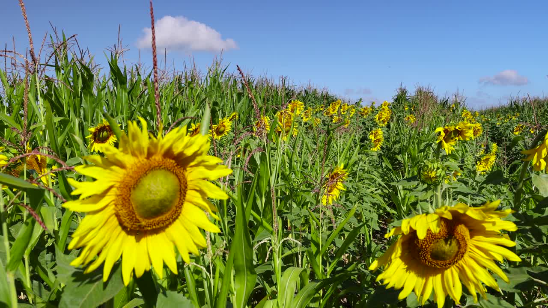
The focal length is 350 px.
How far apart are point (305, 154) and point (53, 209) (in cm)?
304

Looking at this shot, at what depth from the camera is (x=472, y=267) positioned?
3.87 feet

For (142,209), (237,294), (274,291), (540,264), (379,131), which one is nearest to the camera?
(142,209)

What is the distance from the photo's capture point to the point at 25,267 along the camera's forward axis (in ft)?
3.79

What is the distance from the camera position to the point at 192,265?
1511 millimetres

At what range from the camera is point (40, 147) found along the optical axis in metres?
1.15

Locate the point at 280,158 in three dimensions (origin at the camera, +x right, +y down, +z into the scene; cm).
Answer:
(4, 2, 203)

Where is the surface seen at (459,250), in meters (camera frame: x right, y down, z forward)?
(0.61, 0.32, 1.14)

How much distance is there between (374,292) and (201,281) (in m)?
0.83

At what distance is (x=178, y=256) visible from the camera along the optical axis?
124cm

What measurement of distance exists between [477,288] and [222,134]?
2838 mm

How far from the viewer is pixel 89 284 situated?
812mm

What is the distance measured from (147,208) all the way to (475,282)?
1.07 m

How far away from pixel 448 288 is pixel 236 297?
0.73 m

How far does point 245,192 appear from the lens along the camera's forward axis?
238 centimetres

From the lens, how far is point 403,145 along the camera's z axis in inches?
172

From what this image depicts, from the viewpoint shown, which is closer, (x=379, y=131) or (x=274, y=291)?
(x=274, y=291)

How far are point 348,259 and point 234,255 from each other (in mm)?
1428

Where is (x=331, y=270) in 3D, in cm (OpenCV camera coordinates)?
(29, 58, 172)

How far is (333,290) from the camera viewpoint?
1.50 m

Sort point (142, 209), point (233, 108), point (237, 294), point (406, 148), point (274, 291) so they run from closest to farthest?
point (142, 209) → point (237, 294) → point (274, 291) → point (406, 148) → point (233, 108)

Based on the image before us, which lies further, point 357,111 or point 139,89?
point 357,111

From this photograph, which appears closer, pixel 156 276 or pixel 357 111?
pixel 156 276
